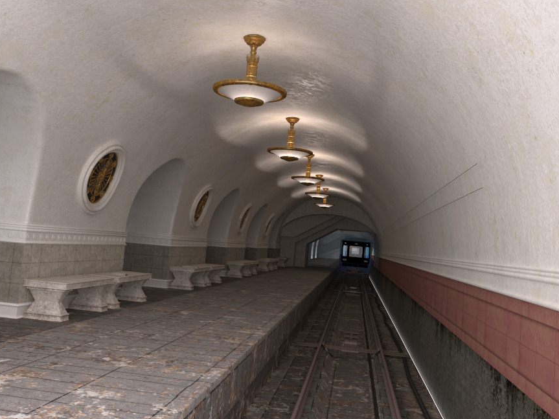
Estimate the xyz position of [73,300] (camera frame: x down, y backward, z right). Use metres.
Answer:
(1.38, -8.76, -3.14)

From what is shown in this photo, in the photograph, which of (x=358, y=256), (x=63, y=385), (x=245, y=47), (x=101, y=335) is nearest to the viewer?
(x=63, y=385)

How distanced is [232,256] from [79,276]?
38.5 ft

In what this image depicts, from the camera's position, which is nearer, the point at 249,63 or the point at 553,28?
the point at 553,28

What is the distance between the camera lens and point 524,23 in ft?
11.1

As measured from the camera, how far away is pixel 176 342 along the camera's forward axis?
6.75 meters

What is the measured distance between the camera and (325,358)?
1193 cm

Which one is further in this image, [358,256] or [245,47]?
[358,256]

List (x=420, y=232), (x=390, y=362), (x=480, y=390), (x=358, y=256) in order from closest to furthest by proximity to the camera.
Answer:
1. (x=480, y=390)
2. (x=420, y=232)
3. (x=390, y=362)
4. (x=358, y=256)

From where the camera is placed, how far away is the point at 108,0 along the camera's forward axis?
607 cm

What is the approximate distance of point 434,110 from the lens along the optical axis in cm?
637

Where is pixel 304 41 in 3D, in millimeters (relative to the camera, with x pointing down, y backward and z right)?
(-2232, -7566, 326)

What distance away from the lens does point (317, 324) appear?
1697cm

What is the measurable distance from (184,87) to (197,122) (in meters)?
1.88

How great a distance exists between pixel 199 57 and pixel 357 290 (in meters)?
27.9

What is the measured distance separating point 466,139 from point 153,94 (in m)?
5.04

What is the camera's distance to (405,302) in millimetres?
15419

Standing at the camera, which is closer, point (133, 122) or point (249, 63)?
point (249, 63)

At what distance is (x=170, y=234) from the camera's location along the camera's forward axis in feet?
44.2

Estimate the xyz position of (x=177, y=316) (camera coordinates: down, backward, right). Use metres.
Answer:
(1.65, -8.90, -1.58)

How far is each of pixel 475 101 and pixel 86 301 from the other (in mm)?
6408

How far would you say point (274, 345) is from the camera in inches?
357

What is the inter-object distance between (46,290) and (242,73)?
4475mm
